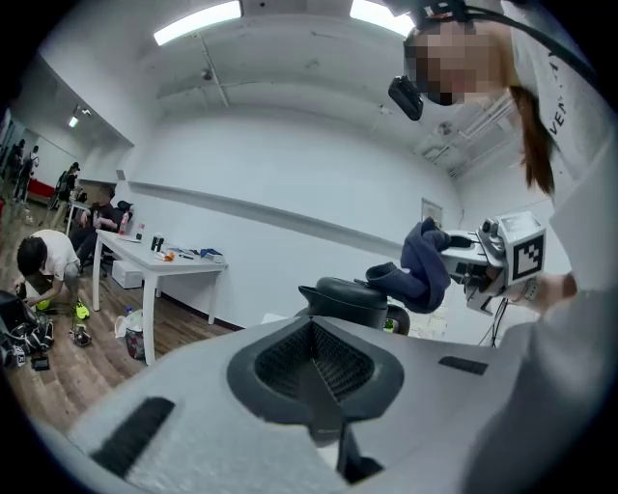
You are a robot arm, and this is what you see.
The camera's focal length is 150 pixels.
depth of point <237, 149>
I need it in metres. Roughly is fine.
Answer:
approximately 1.6 m
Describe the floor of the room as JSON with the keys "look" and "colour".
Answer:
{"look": "wood planks", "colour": "brown"}
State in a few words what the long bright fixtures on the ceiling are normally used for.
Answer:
lighting the room
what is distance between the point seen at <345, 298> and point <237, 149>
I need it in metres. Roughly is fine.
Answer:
approximately 2.3 m
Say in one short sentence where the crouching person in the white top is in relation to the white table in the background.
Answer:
The crouching person is to the left of the white table.
